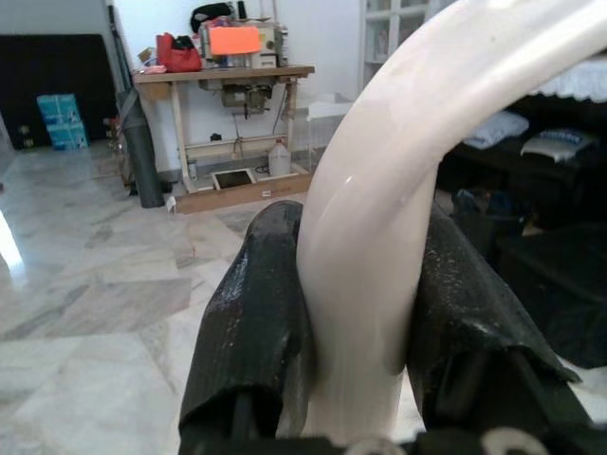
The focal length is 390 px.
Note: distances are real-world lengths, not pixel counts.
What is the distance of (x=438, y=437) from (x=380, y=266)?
41mm

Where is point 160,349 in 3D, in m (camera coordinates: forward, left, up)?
(1.134, 0.420, -0.374)

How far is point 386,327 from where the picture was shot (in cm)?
6.6

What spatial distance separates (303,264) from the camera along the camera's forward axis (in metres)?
0.067

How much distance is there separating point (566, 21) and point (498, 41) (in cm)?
1.2

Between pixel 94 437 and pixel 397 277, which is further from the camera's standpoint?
pixel 94 437

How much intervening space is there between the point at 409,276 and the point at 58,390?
123.0 centimetres

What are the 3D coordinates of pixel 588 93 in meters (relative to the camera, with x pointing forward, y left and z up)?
(1.272, -0.947, 0.429)

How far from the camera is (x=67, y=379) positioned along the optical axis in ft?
3.407

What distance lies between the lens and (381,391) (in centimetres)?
7.7

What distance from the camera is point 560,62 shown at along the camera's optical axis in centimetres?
8.0

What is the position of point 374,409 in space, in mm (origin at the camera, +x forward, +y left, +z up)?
(79, -15, -38)

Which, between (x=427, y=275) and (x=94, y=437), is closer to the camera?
(x=427, y=275)

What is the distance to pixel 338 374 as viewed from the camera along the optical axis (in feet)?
0.237

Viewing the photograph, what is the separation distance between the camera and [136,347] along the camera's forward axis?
1139 mm

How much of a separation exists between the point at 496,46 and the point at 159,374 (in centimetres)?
115.4

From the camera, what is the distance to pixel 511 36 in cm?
7.8

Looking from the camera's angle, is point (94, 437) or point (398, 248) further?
point (94, 437)

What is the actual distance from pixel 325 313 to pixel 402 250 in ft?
0.055

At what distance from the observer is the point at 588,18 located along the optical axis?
0.071 meters
